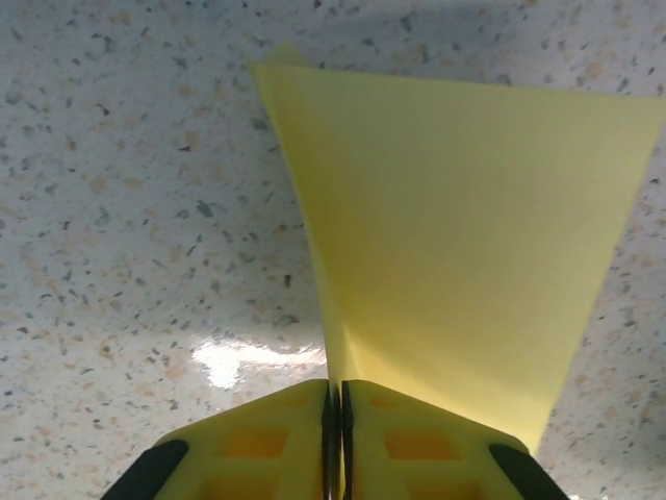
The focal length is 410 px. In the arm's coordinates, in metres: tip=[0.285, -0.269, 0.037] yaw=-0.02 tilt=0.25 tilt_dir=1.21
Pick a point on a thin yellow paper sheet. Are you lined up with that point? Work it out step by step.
Thin yellow paper sheet: pixel (465, 207)
Where the gripper would land: (331, 345)
Gap right in the picture ≈ 0.037 m
Gap up in the picture ≈ 0.040 m
Picture right, in the arm's axes = (cos(yaw), sin(yaw)) = (cos(-0.02), sin(-0.02)) = (1.000, -0.020)
Picture up, in the arm's axes = (-sin(yaw), cos(yaw)) = (0.020, 1.000)
Move = gap right · picture right + gap up · picture up = 0.037 · (1.000, -0.020) + 0.040 · (0.020, 1.000) = (0.038, 0.039) m
Target = tip + move = (0.285, -0.269) + (0.038, 0.039) = (0.323, -0.230) m
Distance to move = √(0.038² + 0.039²) = 0.054 m
Lined up (within 0.02 m)? 0.054 ≥ 0.02, so no
